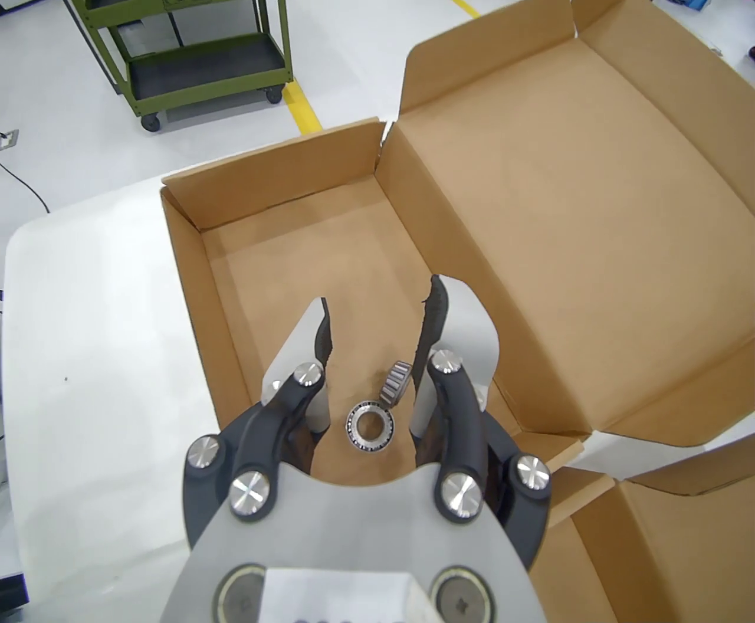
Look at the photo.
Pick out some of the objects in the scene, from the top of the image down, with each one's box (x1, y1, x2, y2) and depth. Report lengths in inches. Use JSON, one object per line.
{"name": "green utility cart", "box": [73, 0, 293, 132], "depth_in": 39.7}
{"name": "open cardboard box", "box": [162, 0, 755, 620], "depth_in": 8.4}
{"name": "metal roller bearing", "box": [379, 360, 412, 409], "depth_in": 8.3}
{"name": "metal roller bearing", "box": [346, 401, 395, 452], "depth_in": 8.3}

